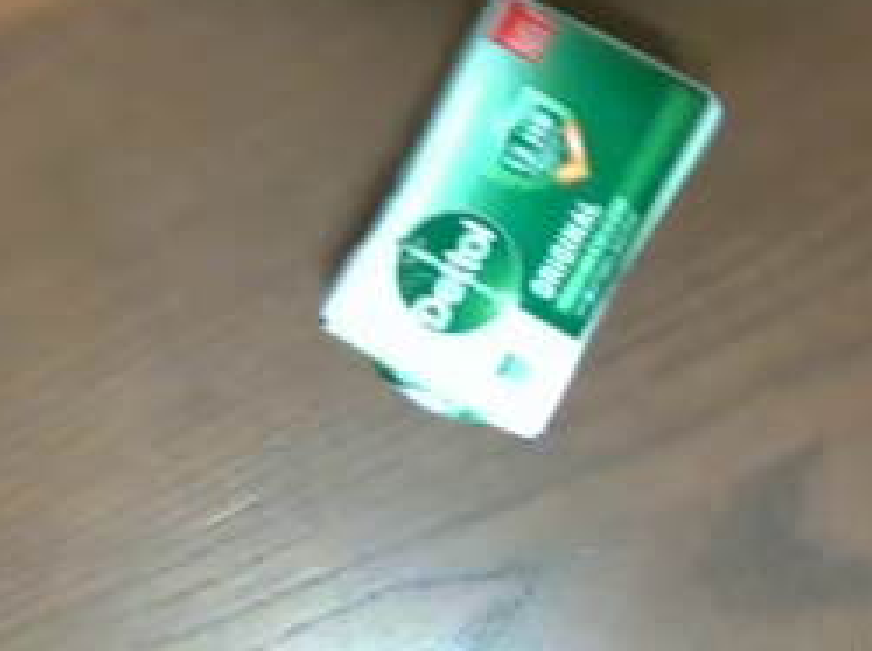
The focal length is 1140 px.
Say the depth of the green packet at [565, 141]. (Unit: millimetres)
Close to 248 millimetres.

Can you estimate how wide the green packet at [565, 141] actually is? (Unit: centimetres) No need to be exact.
5 centimetres, roughly.

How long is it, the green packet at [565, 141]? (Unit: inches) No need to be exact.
4 inches.

